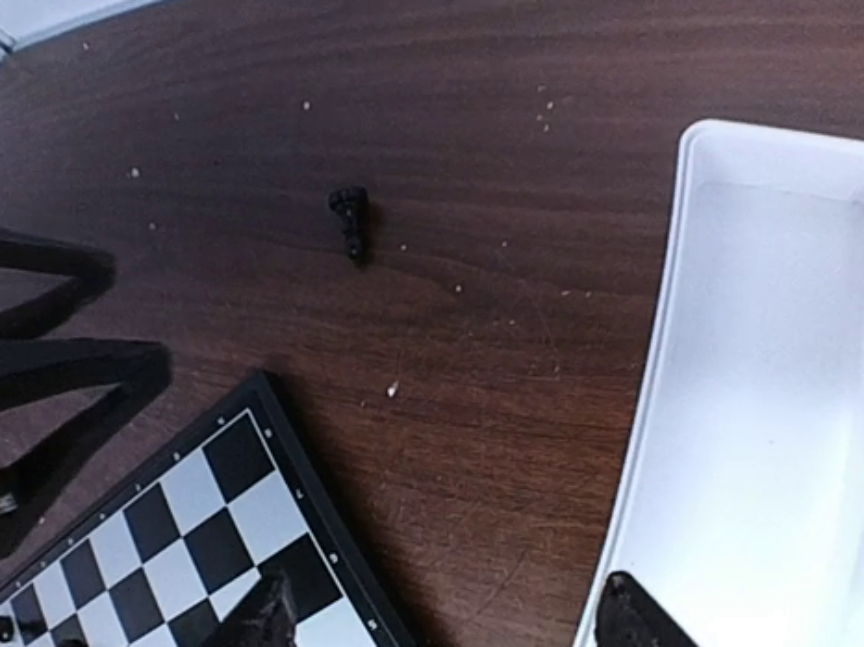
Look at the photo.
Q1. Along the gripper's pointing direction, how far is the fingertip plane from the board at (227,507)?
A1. 13.2 centimetres

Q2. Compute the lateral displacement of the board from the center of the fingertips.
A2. 9.6 centimetres left

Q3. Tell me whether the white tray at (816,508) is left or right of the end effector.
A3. Right

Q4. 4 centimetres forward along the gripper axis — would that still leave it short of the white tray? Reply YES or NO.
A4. YES

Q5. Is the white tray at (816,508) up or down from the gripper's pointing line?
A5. Down

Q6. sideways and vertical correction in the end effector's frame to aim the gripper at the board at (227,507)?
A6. 9.6 centimetres left and 11.4 centimetres down

